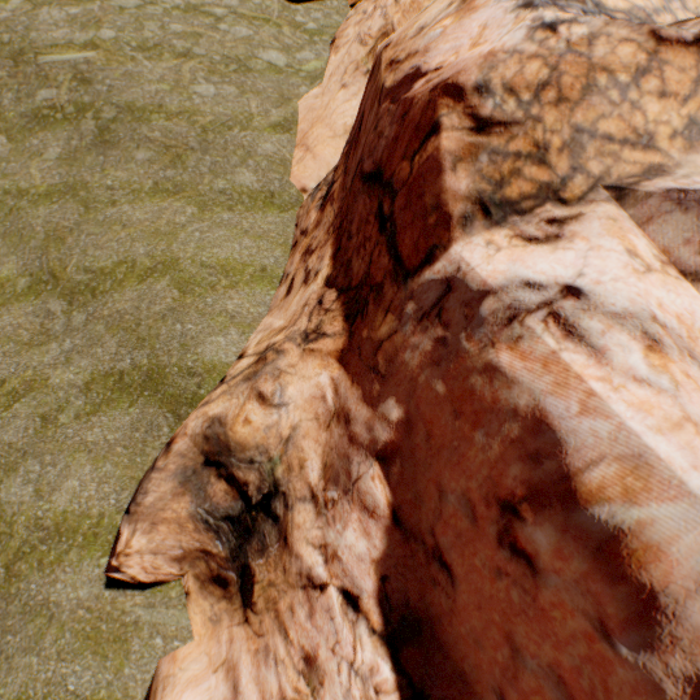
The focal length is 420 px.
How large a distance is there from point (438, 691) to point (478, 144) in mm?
5814

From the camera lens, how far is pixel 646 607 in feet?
8.00

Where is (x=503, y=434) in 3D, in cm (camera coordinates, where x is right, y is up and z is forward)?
(129, -72, 355)

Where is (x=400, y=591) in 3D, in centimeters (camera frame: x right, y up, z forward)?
(61, -292, 498)

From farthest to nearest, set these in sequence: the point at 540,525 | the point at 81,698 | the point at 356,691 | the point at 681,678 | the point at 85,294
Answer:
the point at 85,294 → the point at 81,698 → the point at 356,691 → the point at 540,525 → the point at 681,678

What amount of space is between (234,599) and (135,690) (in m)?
2.29

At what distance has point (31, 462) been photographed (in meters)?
8.78

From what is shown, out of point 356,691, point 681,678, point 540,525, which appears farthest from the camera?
point 356,691

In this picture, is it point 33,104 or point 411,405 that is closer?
point 411,405

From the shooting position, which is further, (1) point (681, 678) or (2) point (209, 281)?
(2) point (209, 281)

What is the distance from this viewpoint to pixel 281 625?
600cm

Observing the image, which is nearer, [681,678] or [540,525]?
[681,678]

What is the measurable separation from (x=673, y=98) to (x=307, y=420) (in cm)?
582

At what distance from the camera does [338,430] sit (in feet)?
20.5

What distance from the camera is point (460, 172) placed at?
4713 mm

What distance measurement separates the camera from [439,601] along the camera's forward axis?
4524 millimetres

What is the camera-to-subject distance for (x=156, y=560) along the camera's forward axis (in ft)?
24.2

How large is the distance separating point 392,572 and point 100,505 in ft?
21.3

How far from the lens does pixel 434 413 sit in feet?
14.6

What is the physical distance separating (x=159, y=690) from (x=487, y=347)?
7.55 meters

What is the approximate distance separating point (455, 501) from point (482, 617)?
3.38 ft

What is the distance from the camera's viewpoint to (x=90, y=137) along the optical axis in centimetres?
1288

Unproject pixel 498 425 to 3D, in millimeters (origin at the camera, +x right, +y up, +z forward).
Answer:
(1270, -653, 3617)
